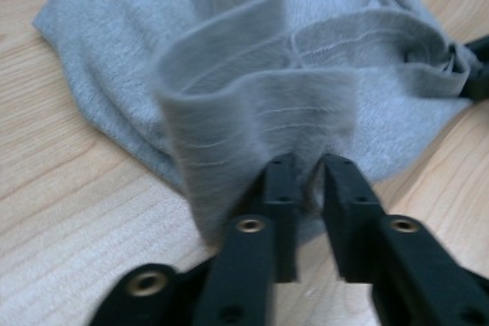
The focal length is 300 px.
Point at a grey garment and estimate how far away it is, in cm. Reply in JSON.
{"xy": [309, 78], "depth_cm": 9.9}
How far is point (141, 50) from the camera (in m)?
0.128
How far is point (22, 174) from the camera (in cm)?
12.2
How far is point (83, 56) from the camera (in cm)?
13.3
